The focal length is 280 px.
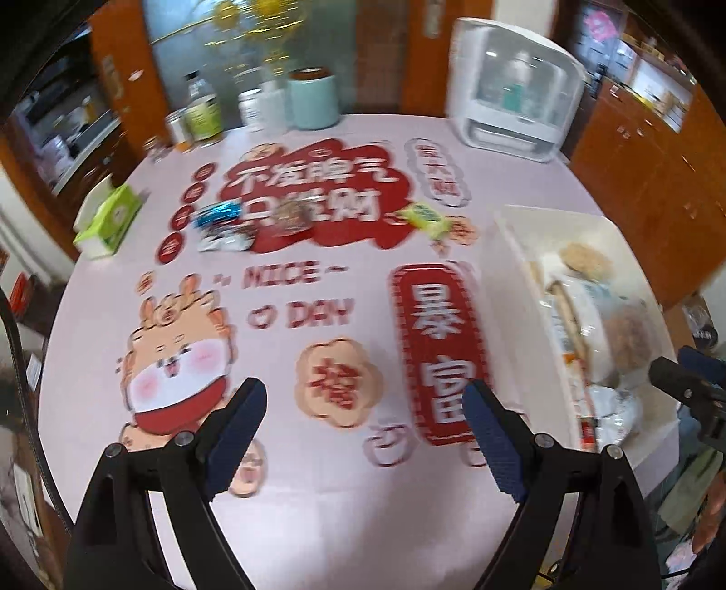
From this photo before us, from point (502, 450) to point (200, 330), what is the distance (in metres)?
0.31

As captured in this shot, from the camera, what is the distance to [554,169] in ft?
1.55

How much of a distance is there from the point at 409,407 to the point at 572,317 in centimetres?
22.8

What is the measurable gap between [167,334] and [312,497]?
24.8cm

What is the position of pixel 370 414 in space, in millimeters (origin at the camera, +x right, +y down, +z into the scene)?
(9, 99, 247)

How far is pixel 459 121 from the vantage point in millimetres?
444

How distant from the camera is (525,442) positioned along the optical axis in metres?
0.07

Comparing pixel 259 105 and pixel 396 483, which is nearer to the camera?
pixel 396 483

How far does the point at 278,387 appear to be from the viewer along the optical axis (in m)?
0.26

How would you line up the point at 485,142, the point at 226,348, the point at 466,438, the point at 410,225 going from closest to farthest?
the point at 466,438, the point at 226,348, the point at 410,225, the point at 485,142

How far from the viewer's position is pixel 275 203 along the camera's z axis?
38.1 cm

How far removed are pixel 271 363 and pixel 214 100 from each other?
0.57 meters

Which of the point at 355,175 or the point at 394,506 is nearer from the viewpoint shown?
the point at 394,506

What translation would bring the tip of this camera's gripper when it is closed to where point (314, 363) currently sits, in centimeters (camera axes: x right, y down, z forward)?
(-4.6, 2.1, 14.0)

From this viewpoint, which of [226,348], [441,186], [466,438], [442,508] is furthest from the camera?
[441,186]

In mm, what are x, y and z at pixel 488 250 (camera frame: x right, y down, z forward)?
(151, -67, 303)

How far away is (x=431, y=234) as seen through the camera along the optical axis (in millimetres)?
345

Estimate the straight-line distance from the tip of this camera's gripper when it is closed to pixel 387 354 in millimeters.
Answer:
148

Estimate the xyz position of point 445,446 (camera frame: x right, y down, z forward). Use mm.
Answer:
(79, 131, 231)

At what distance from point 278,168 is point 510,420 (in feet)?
1.60

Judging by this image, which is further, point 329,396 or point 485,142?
point 485,142

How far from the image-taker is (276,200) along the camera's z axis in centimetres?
38.3

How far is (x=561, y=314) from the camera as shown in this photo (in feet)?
0.93

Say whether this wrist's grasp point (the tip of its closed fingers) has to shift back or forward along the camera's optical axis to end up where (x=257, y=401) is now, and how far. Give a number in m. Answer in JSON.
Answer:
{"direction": "back", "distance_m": 0.028}

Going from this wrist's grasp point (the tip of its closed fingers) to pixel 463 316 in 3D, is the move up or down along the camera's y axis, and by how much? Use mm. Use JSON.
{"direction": "up", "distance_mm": 25}

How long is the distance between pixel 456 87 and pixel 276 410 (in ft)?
2.06

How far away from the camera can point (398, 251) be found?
0.34 metres
